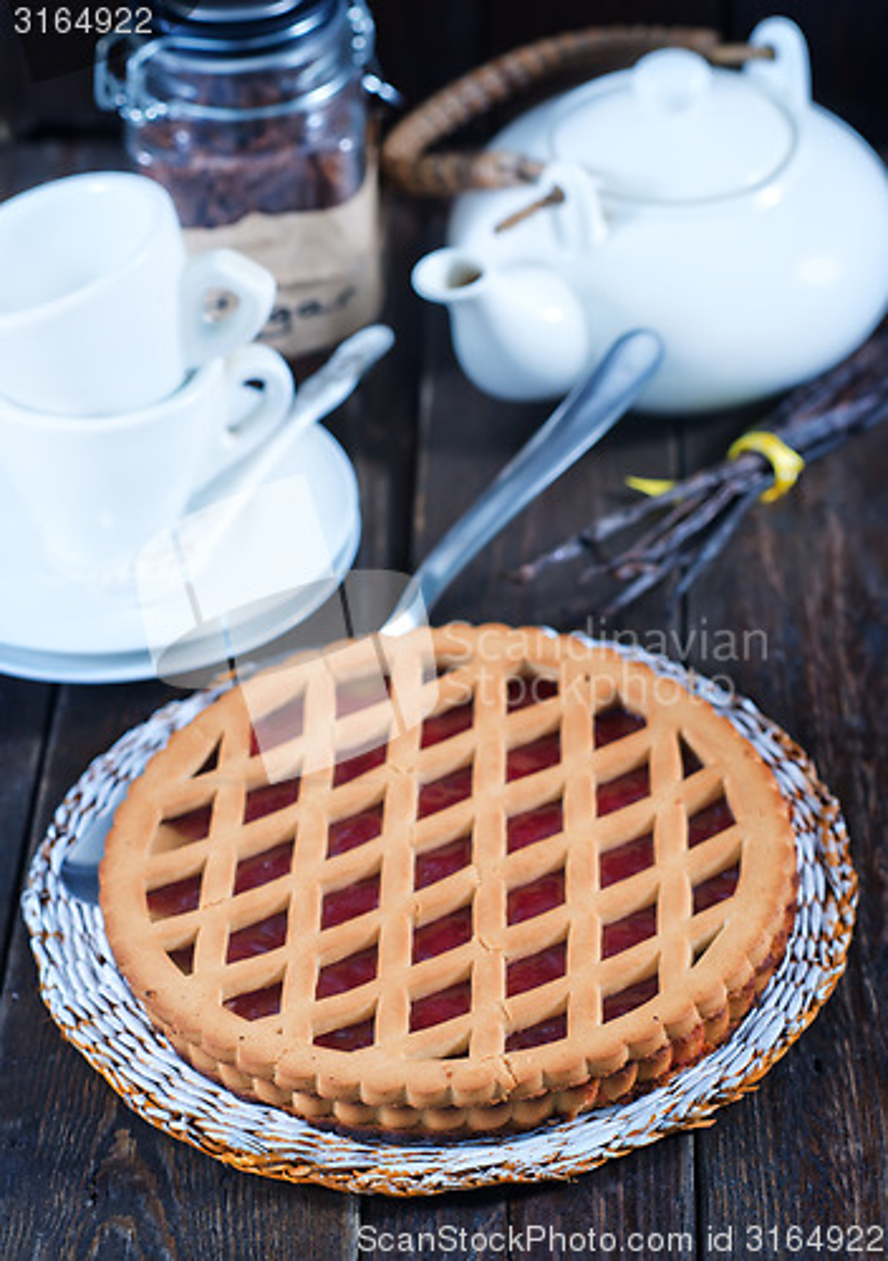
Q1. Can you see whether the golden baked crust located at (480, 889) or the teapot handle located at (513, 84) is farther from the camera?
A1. the teapot handle

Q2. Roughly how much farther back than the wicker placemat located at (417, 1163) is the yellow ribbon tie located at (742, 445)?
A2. 23.5cm

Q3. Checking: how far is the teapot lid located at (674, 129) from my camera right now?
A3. 100.5cm

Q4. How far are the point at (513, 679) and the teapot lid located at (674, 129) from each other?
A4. 25.6cm

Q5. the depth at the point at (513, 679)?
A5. 91.4cm

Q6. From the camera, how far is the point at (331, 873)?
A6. 84.5cm

